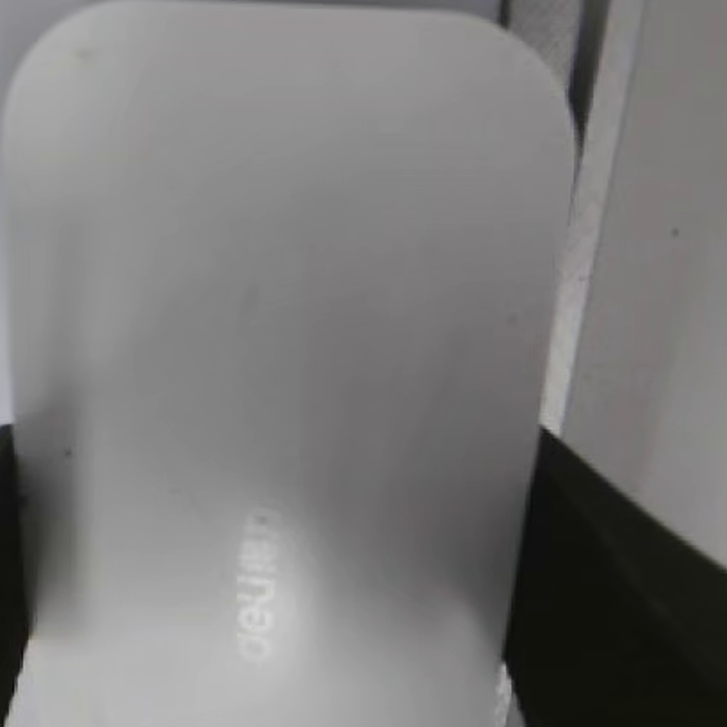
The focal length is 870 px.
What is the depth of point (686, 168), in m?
0.130
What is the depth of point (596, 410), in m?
0.147
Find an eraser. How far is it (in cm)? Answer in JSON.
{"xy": [284, 220], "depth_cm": 9.5}
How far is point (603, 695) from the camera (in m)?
0.083
